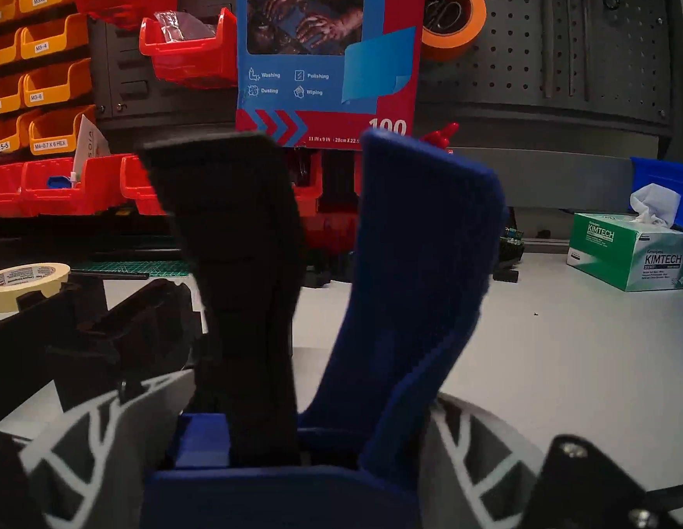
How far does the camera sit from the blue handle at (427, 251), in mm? Approx. 79 millimetres
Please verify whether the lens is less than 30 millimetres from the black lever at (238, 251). No
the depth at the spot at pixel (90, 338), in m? Approx. 0.186 metres
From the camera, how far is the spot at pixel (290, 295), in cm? Approx. 7.7 centimetres
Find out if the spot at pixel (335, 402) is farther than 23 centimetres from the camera No
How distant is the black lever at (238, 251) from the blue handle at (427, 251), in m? Approx. 0.038 metres
